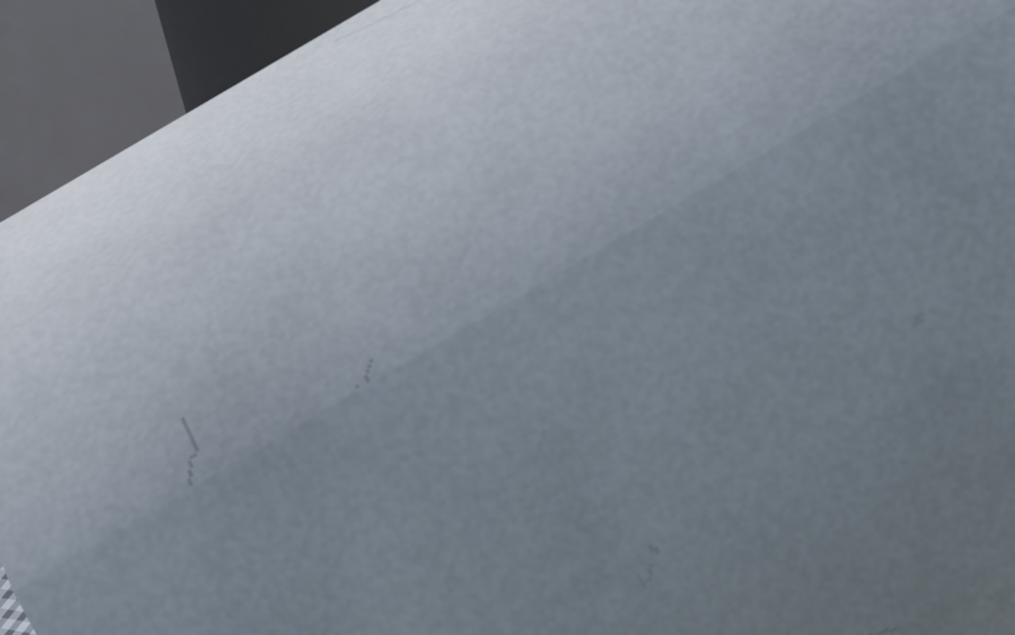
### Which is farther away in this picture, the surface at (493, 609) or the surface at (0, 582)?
surface at (0, 582)

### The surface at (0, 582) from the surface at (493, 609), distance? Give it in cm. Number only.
90

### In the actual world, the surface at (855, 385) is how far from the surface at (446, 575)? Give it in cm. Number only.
4

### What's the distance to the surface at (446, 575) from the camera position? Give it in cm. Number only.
20

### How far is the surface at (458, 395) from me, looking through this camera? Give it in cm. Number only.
20

